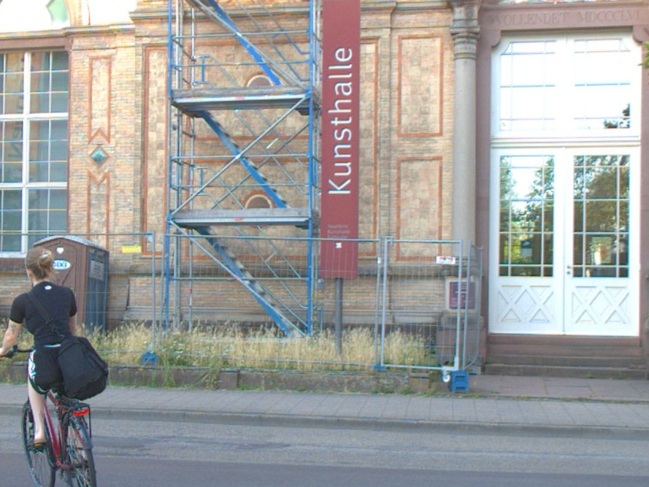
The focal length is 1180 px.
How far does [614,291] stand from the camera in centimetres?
2173

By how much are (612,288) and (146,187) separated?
8.91m

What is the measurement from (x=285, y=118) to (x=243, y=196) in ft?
5.30

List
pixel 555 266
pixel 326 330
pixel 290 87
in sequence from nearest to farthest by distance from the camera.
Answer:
pixel 326 330, pixel 290 87, pixel 555 266

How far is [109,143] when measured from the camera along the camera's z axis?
78.3 feet

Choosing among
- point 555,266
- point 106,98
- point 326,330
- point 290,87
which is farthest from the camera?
point 106,98

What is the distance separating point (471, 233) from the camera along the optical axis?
21342 millimetres

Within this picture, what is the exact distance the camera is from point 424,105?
22.0m

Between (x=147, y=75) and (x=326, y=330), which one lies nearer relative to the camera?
(x=326, y=330)

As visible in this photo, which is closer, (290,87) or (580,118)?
(290,87)

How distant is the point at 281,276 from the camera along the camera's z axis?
22.2m

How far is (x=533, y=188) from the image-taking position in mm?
22026

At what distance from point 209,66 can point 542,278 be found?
7359mm

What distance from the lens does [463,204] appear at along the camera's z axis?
70.2ft

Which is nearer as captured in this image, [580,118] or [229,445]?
[229,445]

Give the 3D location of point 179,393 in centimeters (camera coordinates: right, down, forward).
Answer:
(-214, 209, 1717)

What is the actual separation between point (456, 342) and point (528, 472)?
33.8 feet

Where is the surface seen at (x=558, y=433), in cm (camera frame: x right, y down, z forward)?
(288, 223, 1468)

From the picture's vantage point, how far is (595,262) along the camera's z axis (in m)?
21.8

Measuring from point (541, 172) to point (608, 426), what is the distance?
813cm

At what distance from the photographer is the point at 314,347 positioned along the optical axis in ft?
61.1

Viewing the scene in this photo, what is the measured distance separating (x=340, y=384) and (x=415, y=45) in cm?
725

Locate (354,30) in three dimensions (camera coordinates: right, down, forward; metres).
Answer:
(0.46, -3.22, 18.83)
